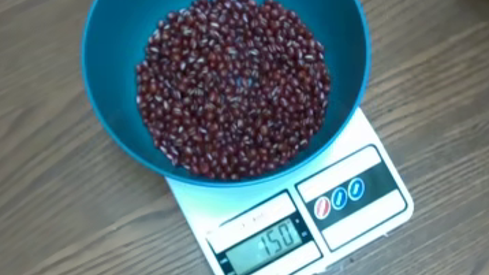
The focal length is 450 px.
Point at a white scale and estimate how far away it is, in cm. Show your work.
Location: (377, 190)
Opposite edges: (202, 248), (385, 153)
Size in the image = √((385 − 202)² + (248 − 153)²) = 206 px
Physical size ≈ 15.2 cm
Distance from the camera = focal length × physical size ÷ size in the image = 450 × 15.2 ÷ 206 = 33.2 cm
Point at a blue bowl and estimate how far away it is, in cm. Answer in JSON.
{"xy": [108, 58], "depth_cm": 28.3}
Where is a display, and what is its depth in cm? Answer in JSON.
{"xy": [265, 241], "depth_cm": 32.0}
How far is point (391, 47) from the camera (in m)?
0.371
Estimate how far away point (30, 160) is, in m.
0.349
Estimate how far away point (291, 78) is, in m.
0.308
